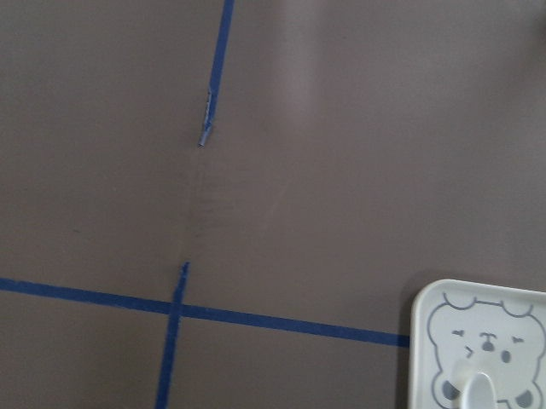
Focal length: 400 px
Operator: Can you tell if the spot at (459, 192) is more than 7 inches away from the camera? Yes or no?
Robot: yes
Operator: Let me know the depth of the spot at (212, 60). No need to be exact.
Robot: about 39 centimeters
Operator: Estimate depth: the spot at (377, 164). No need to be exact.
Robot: about 38 centimeters
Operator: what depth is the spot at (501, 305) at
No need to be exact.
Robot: about 36 centimeters
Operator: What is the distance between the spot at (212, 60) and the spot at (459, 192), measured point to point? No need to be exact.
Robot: about 27 centimeters
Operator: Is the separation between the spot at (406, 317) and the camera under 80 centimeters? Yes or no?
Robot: yes
